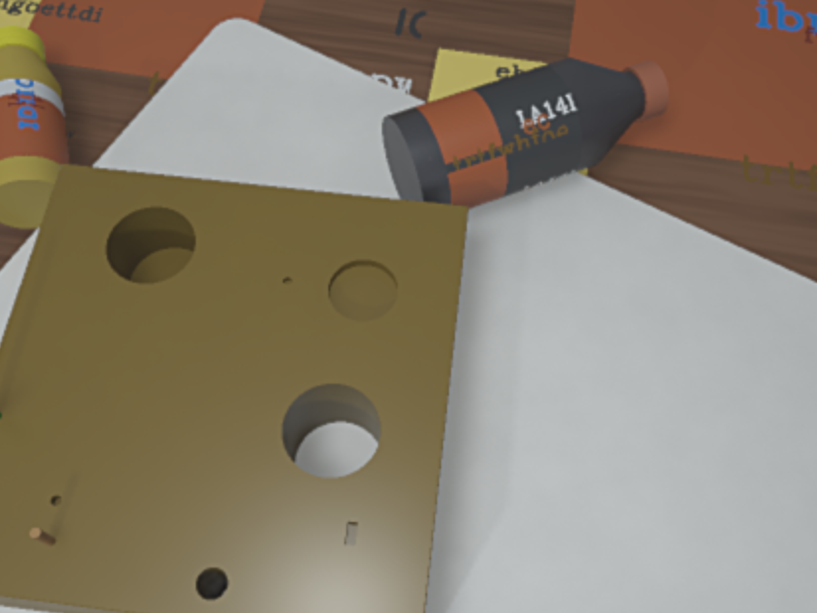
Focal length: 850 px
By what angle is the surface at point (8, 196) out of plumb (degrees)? 0
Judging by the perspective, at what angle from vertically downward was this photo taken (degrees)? 27
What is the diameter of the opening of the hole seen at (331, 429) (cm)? 4.3
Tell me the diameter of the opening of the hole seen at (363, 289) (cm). 3.2
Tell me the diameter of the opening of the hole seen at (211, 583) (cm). 1.3
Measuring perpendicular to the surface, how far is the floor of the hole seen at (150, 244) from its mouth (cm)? 3.8
